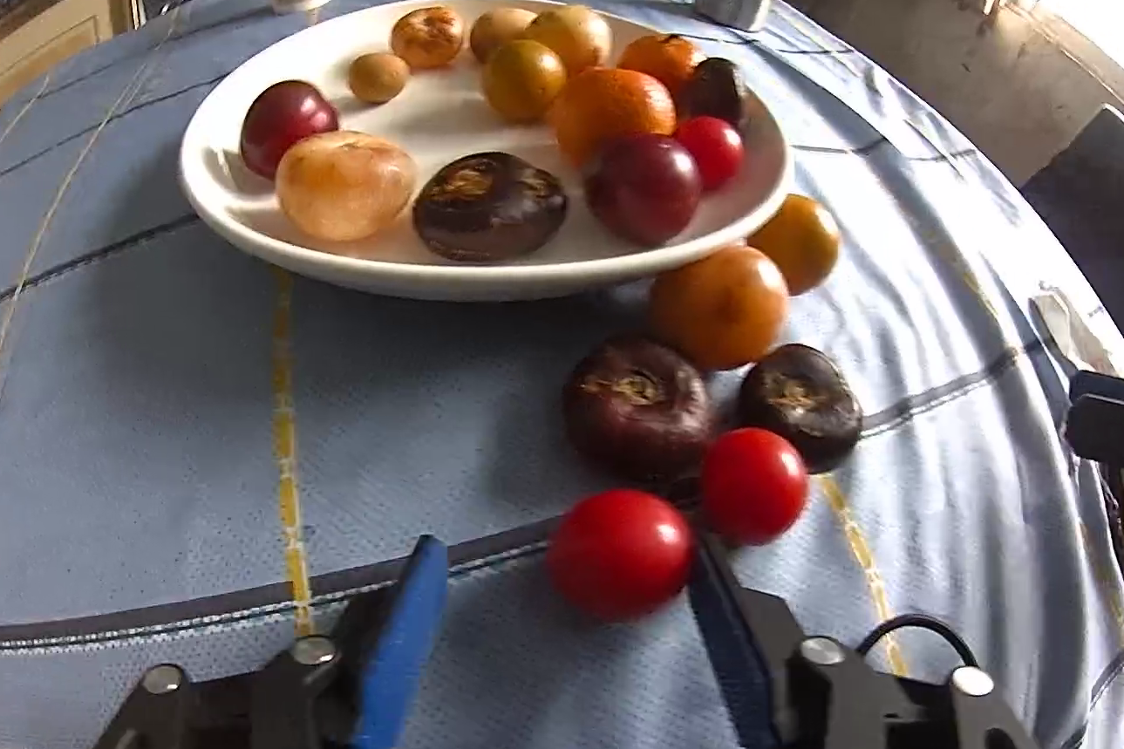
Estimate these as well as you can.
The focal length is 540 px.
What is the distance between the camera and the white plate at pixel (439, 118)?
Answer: Somewhere near 21.1 cm.
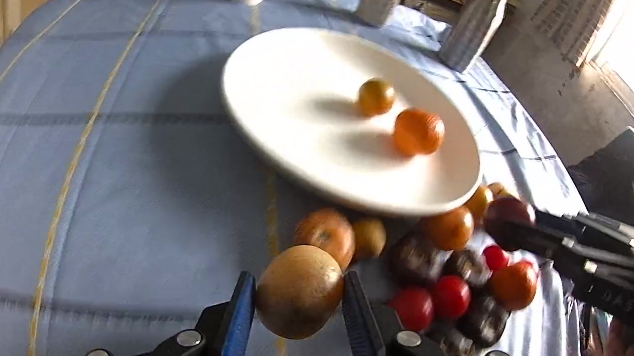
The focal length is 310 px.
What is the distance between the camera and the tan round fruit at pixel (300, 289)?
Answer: Somewhere near 11.1 cm.
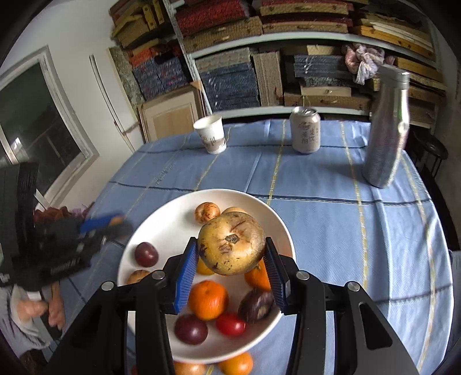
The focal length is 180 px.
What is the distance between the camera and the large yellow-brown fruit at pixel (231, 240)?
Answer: Somewhere near 10.5 cm.
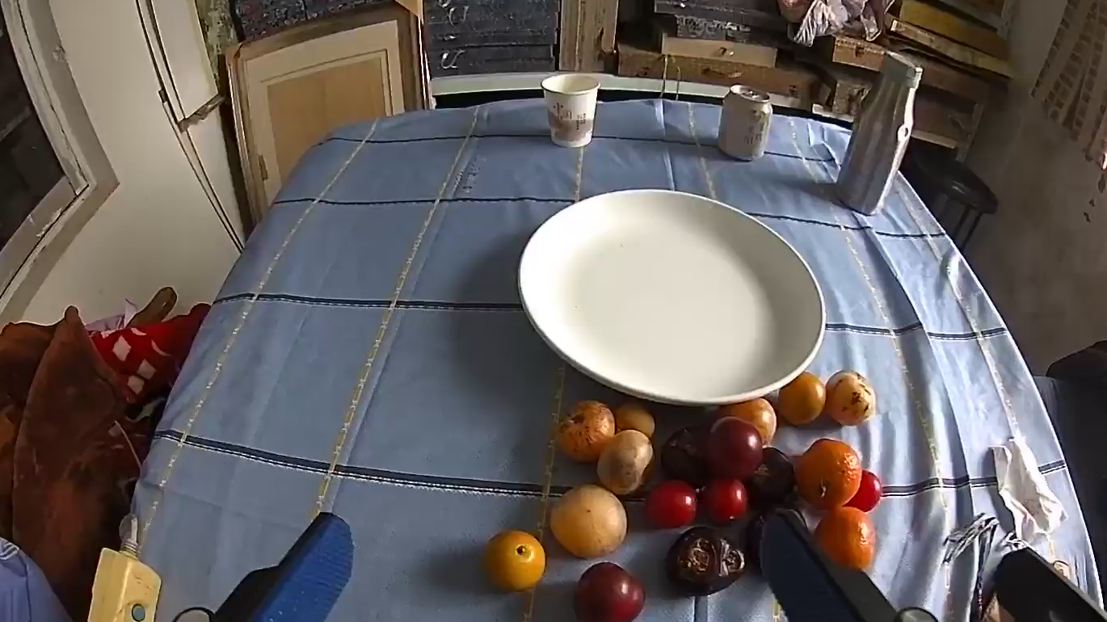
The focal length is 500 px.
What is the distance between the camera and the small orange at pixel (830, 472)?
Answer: Somewhere near 27.3 cm.
